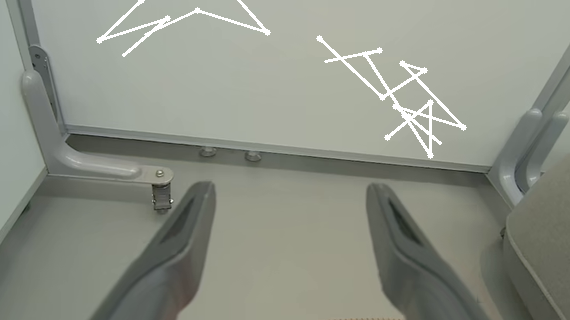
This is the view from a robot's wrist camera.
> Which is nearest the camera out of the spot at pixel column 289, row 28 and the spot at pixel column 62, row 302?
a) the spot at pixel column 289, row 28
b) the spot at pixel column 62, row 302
b)
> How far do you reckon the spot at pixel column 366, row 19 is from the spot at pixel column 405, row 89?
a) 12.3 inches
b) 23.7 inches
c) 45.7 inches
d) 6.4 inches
d)
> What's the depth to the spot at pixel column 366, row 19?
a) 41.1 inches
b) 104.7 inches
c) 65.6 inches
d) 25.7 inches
d)
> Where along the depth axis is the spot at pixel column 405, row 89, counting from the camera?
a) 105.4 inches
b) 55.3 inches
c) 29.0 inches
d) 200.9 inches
c)
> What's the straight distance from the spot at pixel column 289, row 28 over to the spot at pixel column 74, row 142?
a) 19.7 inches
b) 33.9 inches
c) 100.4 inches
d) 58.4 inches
a)
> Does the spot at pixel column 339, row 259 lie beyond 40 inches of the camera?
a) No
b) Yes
a)
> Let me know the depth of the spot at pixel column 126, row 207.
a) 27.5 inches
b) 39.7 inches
a)
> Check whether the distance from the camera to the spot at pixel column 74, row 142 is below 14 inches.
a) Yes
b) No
b)
